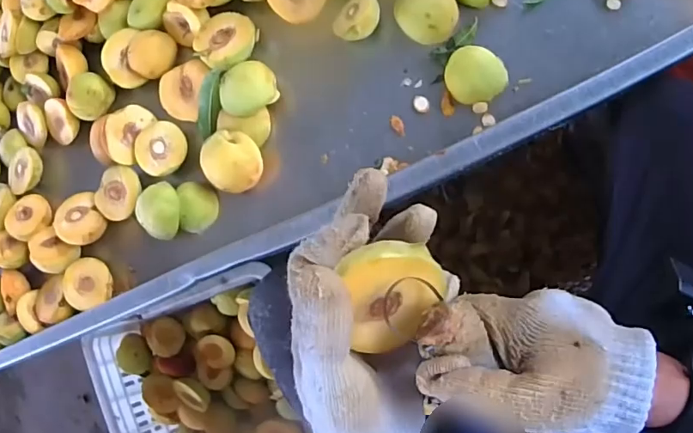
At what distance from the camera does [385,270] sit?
24.6 cm

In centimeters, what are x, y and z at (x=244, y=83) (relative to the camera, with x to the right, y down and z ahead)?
(-9.7, -12.6, 48.4)

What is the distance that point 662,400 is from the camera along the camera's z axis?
221mm

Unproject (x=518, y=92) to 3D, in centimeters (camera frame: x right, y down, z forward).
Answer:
(16.2, -11.2, 46.2)

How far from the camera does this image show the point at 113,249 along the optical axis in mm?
591

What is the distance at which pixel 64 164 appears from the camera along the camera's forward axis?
641 mm

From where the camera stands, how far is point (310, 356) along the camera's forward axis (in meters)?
0.24

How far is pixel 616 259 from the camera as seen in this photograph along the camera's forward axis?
1.396 ft

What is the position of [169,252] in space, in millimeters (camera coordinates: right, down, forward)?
(-194, 43, 558)

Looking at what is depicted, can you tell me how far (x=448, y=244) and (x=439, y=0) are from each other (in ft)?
1.25

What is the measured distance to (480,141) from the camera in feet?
1.38

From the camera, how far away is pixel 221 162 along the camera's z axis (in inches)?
19.35

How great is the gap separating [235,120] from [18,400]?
3.734 feet

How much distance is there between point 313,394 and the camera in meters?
0.24
